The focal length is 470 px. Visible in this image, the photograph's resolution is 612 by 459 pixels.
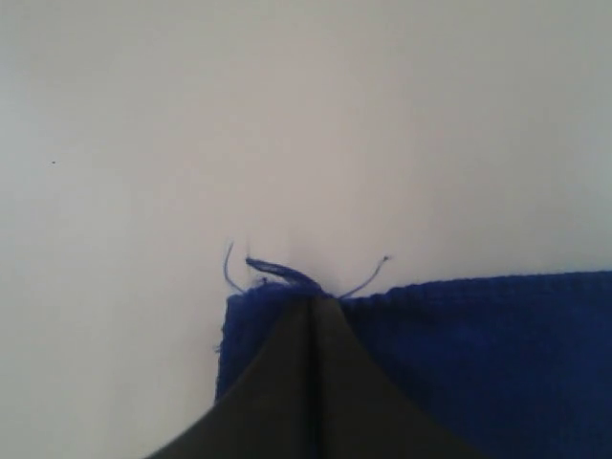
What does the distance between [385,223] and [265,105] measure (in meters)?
0.063

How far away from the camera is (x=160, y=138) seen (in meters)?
0.170

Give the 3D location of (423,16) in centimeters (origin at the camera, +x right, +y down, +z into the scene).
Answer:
(4.6, -7.3, 18.2)

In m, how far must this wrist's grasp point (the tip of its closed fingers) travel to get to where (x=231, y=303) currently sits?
0.029

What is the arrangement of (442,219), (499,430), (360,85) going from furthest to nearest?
1. (360,85)
2. (442,219)
3. (499,430)

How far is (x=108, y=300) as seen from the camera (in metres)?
0.143

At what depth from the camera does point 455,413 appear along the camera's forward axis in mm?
121

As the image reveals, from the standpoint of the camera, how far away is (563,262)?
134mm

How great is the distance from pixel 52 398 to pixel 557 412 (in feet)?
0.438

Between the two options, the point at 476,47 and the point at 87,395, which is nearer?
the point at 87,395

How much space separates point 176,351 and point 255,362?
5.7 cm

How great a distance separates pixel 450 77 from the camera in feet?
0.549

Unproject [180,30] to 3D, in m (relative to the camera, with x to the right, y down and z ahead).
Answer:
(-0.051, -0.073, 0.193)

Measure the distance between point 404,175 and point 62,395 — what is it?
0.119 m

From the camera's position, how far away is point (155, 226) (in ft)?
0.503

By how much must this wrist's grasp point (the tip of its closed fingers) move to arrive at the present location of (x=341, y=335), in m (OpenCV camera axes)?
(0.006, -0.006, -0.024)

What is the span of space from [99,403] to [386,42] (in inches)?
6.01

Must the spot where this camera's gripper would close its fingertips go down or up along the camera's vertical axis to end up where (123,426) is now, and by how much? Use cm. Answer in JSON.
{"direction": "down", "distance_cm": 2.6}

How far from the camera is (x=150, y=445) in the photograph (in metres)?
0.124

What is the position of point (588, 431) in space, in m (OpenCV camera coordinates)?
(0.070, 0.055, 0.116)

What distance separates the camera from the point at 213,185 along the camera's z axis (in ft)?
0.519

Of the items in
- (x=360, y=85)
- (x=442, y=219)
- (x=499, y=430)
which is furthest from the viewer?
(x=360, y=85)

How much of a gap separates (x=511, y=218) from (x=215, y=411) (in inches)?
4.20

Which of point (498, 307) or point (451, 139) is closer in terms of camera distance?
point (498, 307)

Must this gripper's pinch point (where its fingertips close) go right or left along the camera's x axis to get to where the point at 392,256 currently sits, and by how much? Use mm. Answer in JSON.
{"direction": "right", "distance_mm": 25}

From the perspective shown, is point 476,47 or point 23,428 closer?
point 23,428

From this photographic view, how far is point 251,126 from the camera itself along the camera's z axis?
16.8cm
